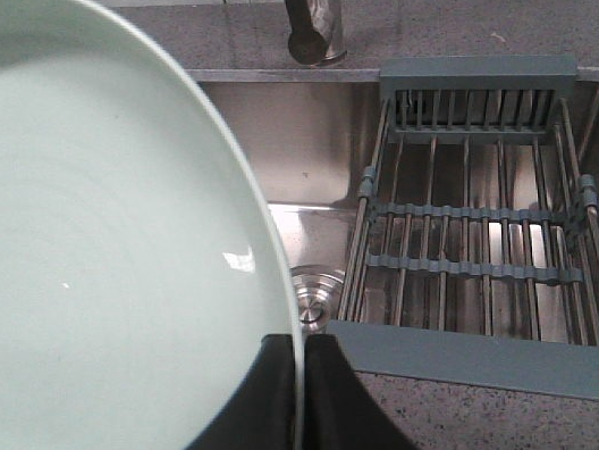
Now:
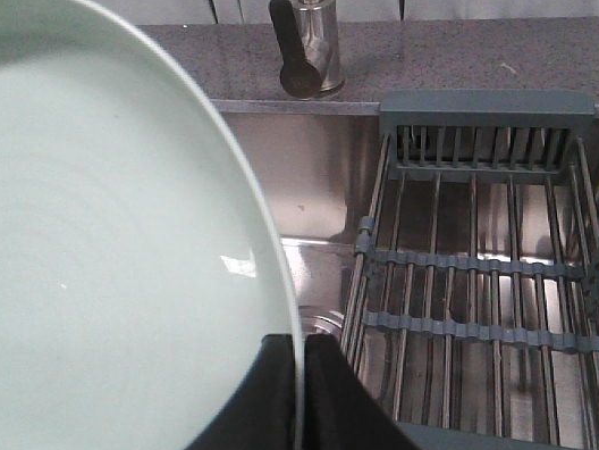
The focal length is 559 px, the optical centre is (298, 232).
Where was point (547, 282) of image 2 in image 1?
[533, 226]
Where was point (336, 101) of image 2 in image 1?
[339, 69]
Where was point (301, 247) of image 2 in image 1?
[304, 213]
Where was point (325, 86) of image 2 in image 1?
[328, 55]
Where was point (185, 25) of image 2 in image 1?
[194, 5]
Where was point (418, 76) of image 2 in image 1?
[414, 46]
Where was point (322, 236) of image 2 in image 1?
[325, 202]
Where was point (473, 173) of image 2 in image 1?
[466, 135]
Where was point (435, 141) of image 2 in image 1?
[431, 106]
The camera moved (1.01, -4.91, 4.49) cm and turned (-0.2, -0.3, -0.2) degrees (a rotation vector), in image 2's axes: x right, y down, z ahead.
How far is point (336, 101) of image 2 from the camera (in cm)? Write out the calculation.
In image 1: (339, 69)
Lens distortion: small
With the camera's turn undone = (339, 69) rotated by (0.2, 0.3, 0.2) degrees = (343, 67)
Parallax in y = 67 - 101 = -34 px
Pixels from centre = 67 - 232 = -165 px
Depth = (focal length · move down - pixels from centre · move ahead) / parallax = (559 · (-4.91) - (-165) · 4.49) / (-34) = (-2744.69 - (-740.85)) / (-34) = -2003.84 / (-34) = 58.9 cm
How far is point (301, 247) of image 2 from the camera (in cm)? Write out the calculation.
In image 1: (304, 213)
Lens distortion: small
With the camera's turn undone = (304, 213) rotated by (0.2, 0.3, 0.2) degrees = (307, 211)
Parallax in y = 211 - 247 = -36 px
Pixels from centre = 211 - 232 = -21 px
Depth = (focal length · move down - pixels from centre · move ahead) / parallax = (559 · (-4.91) - (-21) · 4.49) / (-36) = (-2744.69 - (-94.29)) / (-36) = -2650.4 / (-36) = 73.6 cm
